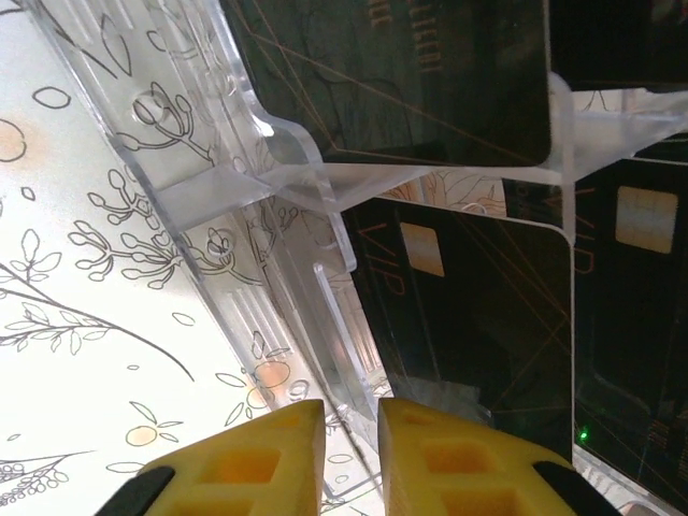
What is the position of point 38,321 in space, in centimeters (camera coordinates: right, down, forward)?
(-7.7, 1.6, 10.3)

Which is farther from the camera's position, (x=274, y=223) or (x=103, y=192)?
(x=274, y=223)

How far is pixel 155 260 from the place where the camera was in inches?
4.29

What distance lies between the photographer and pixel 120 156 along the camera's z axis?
9.7 cm

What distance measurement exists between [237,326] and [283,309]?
0.015 m

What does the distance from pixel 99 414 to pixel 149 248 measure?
0.053 meters

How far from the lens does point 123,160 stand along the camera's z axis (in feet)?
0.318

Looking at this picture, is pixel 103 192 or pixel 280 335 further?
pixel 280 335

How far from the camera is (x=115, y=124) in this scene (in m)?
0.094

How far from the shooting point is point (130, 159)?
0.098 metres

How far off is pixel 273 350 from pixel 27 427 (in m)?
0.068

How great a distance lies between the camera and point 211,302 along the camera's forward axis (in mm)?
120

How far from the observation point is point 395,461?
0.218ft

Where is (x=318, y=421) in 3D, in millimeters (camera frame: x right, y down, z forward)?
(-5, 32, 81)

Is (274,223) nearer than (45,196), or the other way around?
(45,196)

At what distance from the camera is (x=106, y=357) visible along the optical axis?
0.372ft
